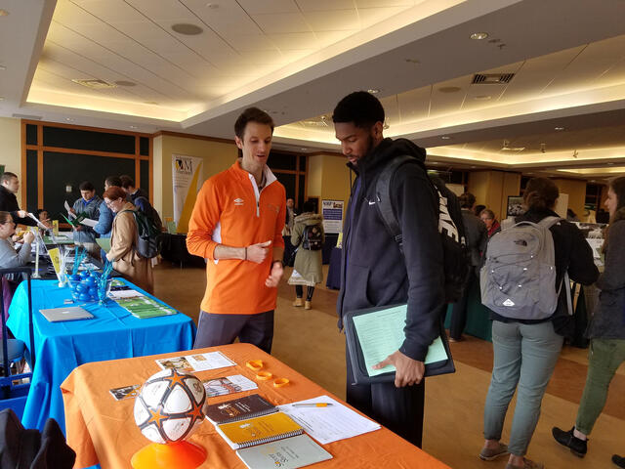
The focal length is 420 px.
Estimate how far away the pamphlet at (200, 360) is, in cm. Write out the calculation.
Edges: (161, 368), (229, 358)
Actual span ~ 24.0 cm
Span in pixels = sqrt((229 - 161)**2 + (368 - 358)**2) = 69 px
Depth = focal length * actual span / span in pixels = 420 * 24.0 / 69 = 146.1 cm
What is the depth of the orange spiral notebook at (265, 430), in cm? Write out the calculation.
Edges: (221, 438), (296, 422)
Actual span ~ 18.4 cm
Span in pixels = sqrt((296 - 221)**2 + (438 - 422)**2) = 77 px
Depth = focal length * actual span / span in pixels = 420 * 18.4 / 77 = 100.4 cm
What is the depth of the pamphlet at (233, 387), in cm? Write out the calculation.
Edges: (206, 392), (255, 383)
Actual span ~ 15.5 cm
Span in pixels = sqrt((255 - 206)**2 + (392 - 383)**2) = 50 px
Depth = focal length * actual span / span in pixels = 420 * 15.5 / 50 = 130.2 cm
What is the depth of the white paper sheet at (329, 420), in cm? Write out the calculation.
Edges: (278, 407), (380, 427)
Actual span ~ 26.9 cm
Span in pixels = sqrt((380 - 278)**2 + (427 - 407)**2) = 104 px
Depth = focal length * actual span / span in pixels = 420 * 26.9 / 104 = 108.6 cm
